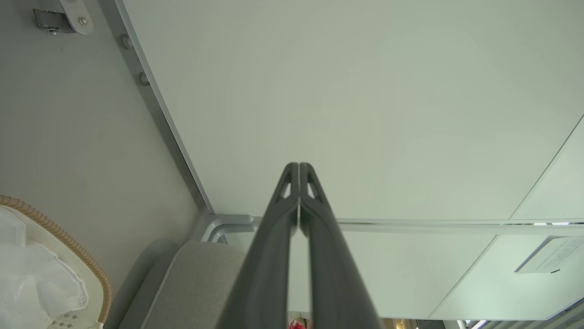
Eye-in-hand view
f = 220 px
Let me know the depth of the basket at 68,241. Answer in a sentence.

The camera is 0.306 metres from the basket at 68,241.

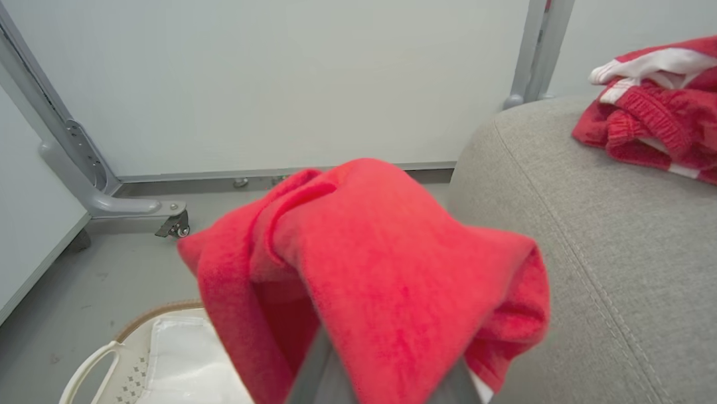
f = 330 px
Let me know the depth of the basket at 114,385. Answer in a sentence.

The camera is 0.397 metres from the basket at 114,385.

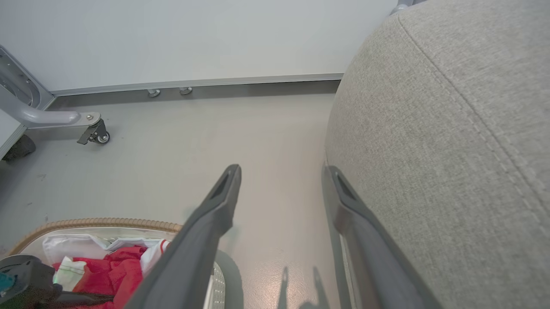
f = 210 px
Let me know the depth of the seat at 451,129. Answer in a sentence.

The camera is 0.125 metres from the seat at 451,129.

